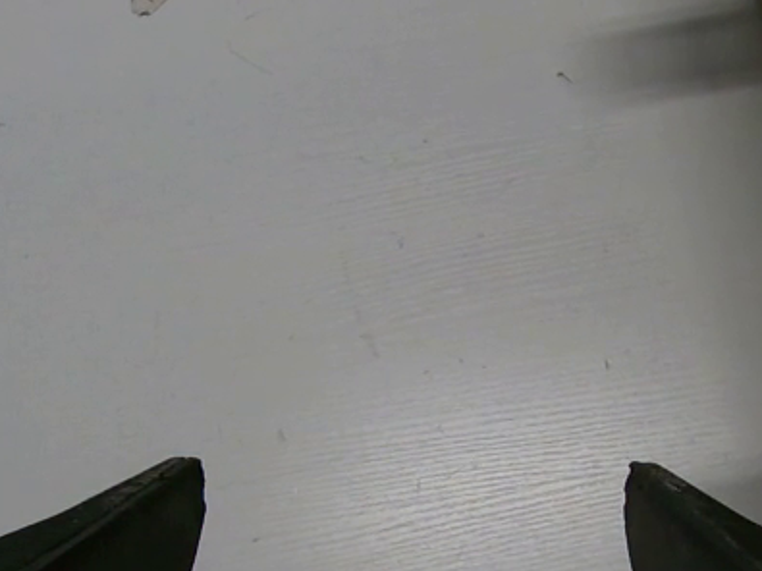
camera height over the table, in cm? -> 36.1 centimetres
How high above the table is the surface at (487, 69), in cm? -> 0.0 centimetres
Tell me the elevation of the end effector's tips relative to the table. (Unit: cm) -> 21.5 centimetres
